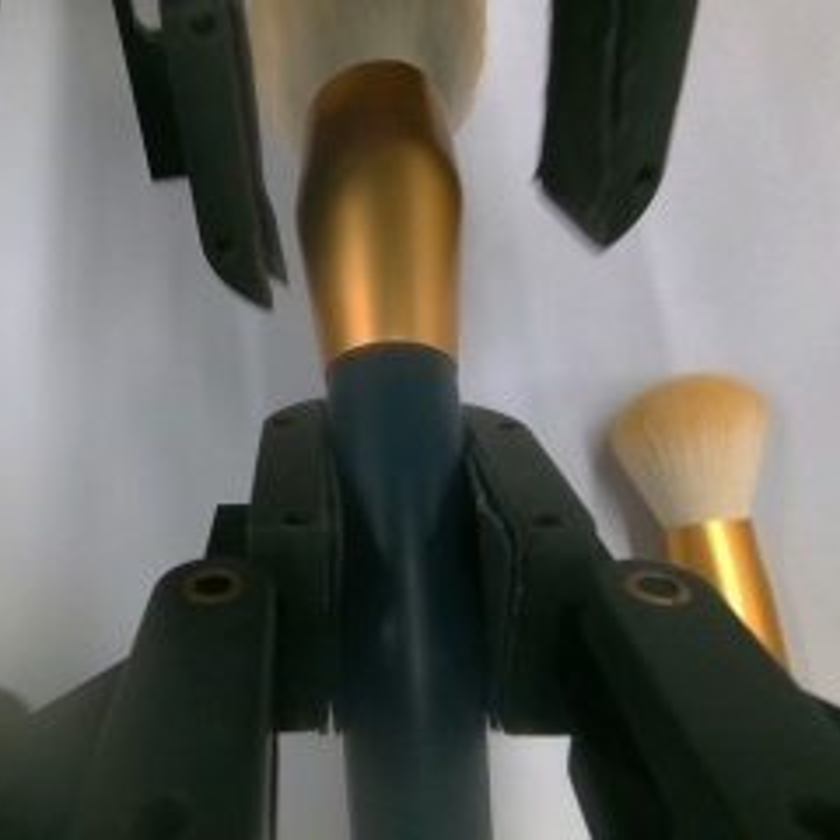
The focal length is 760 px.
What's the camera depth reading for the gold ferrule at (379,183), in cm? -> 8.8 cm.
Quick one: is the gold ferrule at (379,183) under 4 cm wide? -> Yes.
